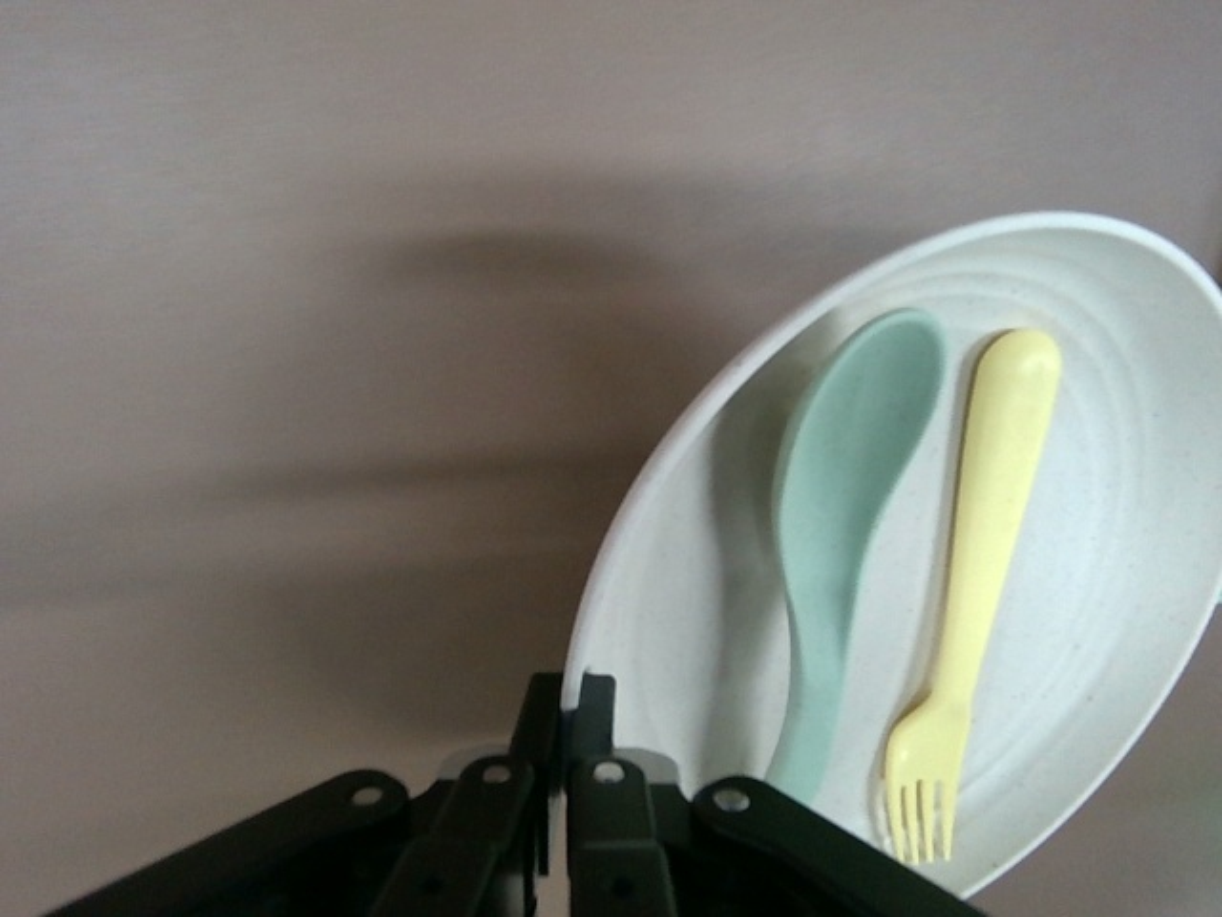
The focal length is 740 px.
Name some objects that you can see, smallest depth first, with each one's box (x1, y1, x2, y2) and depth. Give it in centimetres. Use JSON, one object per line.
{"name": "green spoon", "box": [768, 309, 945, 804], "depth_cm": 16.5}
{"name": "yellow fork", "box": [884, 329, 1062, 864], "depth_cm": 18.1}

